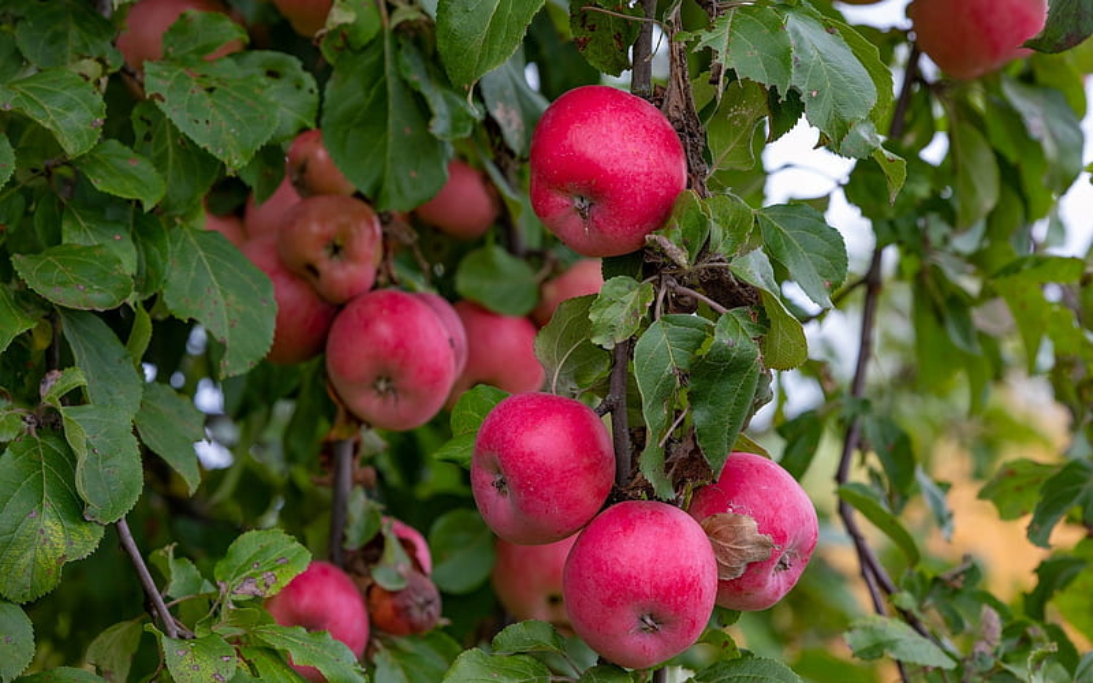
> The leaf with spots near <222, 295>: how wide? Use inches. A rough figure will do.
2
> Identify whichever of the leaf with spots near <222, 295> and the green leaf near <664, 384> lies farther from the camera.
leaf with spots
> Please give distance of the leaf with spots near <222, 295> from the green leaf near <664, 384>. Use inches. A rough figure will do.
11
